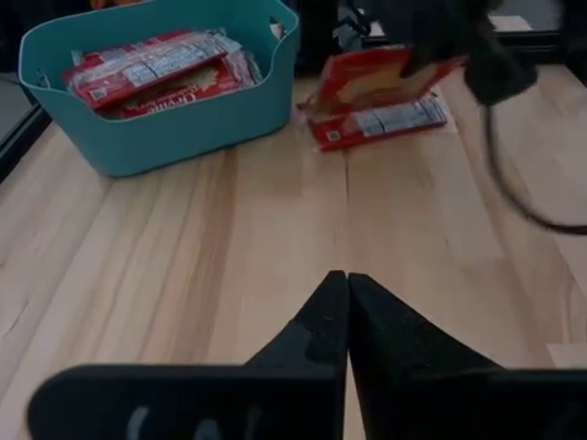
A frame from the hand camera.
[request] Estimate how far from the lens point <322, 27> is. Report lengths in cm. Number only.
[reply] 54.6
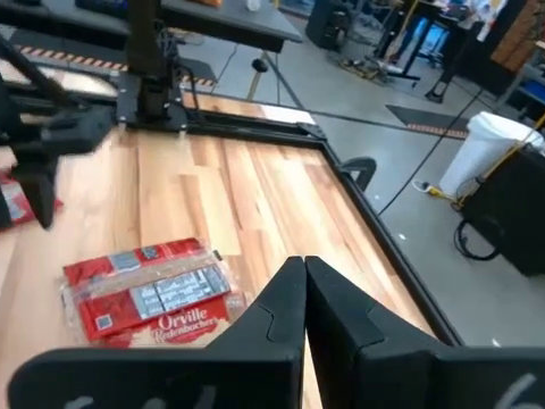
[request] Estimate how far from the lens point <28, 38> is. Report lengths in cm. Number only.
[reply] 85.3
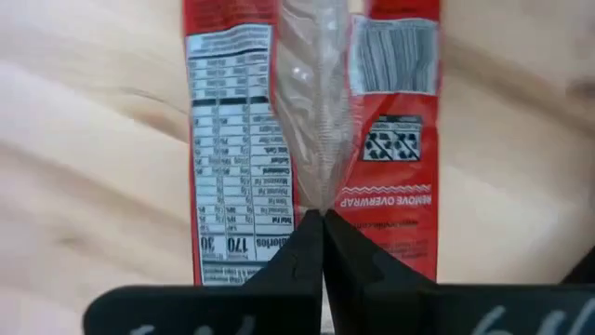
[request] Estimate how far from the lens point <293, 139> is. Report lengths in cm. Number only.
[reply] 11.9
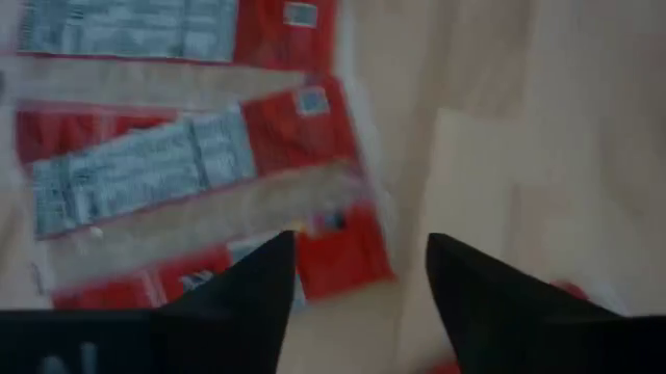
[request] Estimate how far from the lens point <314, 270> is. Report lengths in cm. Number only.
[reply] 16.6
